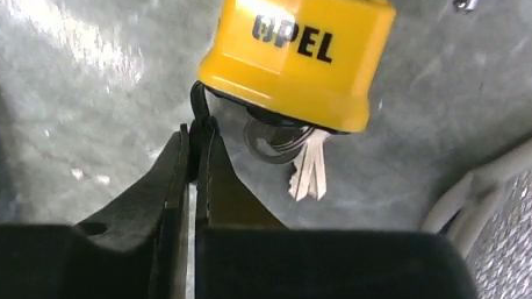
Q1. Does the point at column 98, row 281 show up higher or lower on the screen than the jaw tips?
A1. lower

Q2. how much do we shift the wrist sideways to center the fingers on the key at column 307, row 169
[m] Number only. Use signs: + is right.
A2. +0.037

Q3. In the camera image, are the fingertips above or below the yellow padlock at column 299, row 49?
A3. below

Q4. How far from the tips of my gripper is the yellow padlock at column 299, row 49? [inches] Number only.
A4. 2.1

